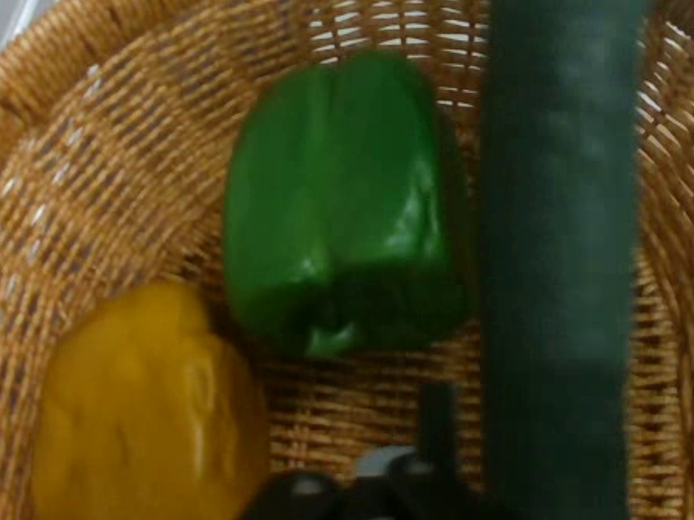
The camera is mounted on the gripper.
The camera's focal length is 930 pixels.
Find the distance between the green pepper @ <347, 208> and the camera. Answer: Its depth is about 23.6 cm.
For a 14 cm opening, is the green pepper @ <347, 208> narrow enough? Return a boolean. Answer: True
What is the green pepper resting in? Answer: It is resting in the woven basket.
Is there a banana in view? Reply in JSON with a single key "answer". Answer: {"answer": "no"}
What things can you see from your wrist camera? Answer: I can see a green pepper, a yellow pepper, a long dark green object like a cucumber, a woven basket and part of a dark gripper.
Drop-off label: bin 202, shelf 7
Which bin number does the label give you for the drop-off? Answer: Bin 202
